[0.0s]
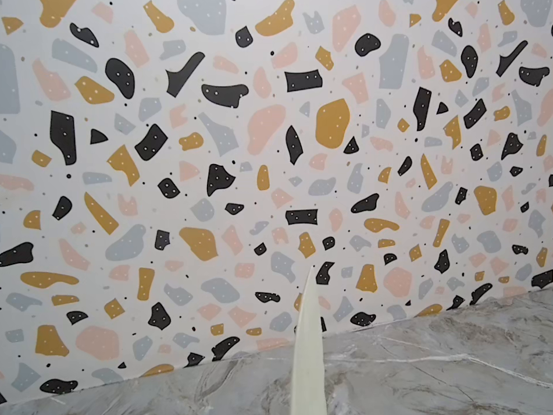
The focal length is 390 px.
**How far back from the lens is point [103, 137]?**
About 522 millimetres from the camera.

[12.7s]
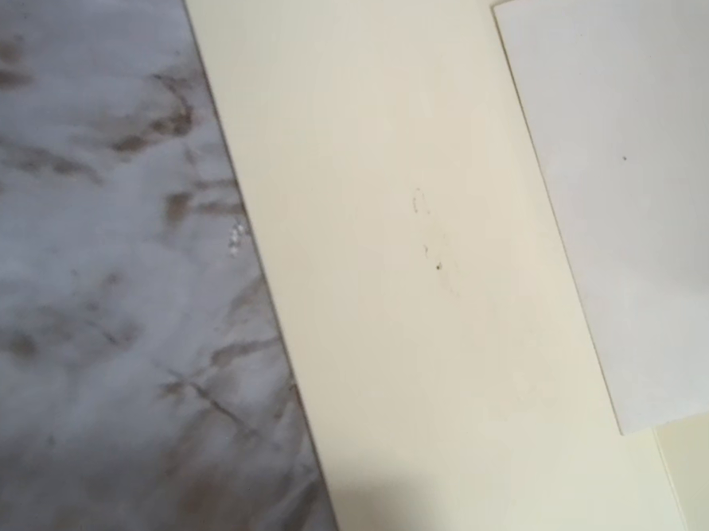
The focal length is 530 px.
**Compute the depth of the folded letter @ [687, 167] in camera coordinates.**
About 152 millimetres from the camera.

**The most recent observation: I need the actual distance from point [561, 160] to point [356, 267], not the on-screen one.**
Around 84 millimetres, point to point.

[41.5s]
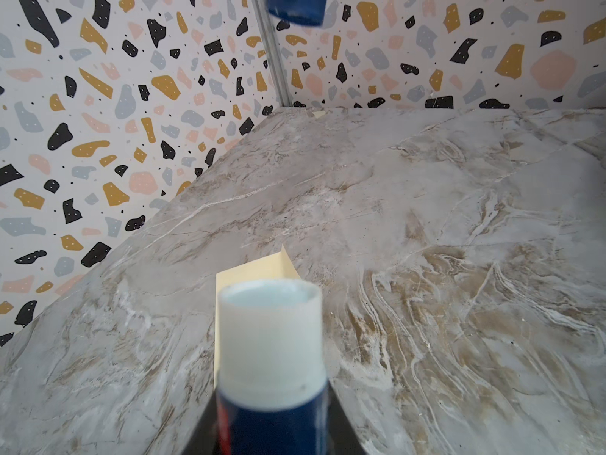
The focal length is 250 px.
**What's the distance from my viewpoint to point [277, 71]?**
That's 774 millimetres.

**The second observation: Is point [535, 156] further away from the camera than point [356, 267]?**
yes

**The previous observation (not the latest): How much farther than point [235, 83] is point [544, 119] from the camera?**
Close to 48 millimetres.

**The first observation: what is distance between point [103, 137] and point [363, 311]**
About 485 millimetres apart.

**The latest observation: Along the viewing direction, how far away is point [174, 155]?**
The depth is 599 millimetres.

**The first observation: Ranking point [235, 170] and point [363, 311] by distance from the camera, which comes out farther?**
point [363, 311]

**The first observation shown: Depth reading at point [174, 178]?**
Its depth is about 556 millimetres.

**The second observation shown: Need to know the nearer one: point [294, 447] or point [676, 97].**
Point [294, 447] is the nearer one.

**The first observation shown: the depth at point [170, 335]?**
Roughly 613 millimetres.

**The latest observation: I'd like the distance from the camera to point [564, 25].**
The camera is 474 millimetres from point [564, 25].

